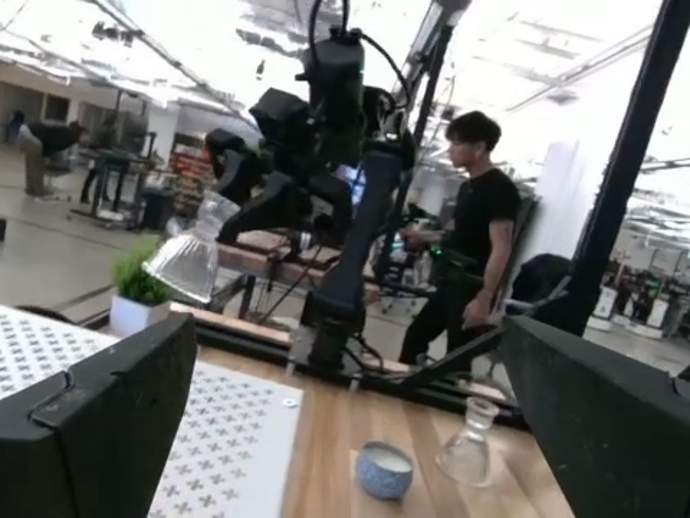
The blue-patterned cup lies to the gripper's right.
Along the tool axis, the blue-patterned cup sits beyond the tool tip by 11.7 inches.
